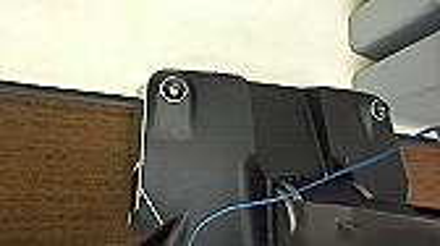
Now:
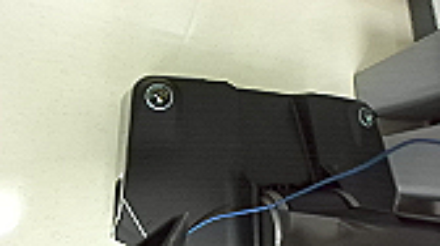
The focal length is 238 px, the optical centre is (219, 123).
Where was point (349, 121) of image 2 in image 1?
[361, 114]
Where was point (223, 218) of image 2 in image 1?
[240, 208]
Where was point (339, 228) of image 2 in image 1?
[353, 218]
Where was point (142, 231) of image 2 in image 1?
[160, 221]
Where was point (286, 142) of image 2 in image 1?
[298, 134]
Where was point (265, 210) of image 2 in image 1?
[280, 200]
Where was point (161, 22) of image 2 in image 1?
[170, 15]
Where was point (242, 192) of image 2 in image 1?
[255, 183]
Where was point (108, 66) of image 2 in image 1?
[119, 60]
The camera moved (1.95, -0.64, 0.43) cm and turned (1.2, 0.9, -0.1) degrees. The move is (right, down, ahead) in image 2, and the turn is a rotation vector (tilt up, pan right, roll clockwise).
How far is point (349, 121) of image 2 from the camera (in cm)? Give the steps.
Same point in image 1: (361, 114)
Lens distortion: small
Corrected for the turn = (361, 114) rotated by (-1.2, -0.9, 0.1) degrees = (356, 119)
Parallax in x = 356 - 349 = 7 px, too small to triangulate
Depth by eye ≈ 62.8 cm
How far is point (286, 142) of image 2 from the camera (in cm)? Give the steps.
Same point in image 1: (298, 134)
Lens distortion: small
Corrected for the turn = (298, 134) rotated by (-1.2, -0.9, 0.1) degrees = (294, 139)
Parallax in x = 294 - 286 = 8 px, too small to triangulate
Depth by eye ≈ 58.0 cm
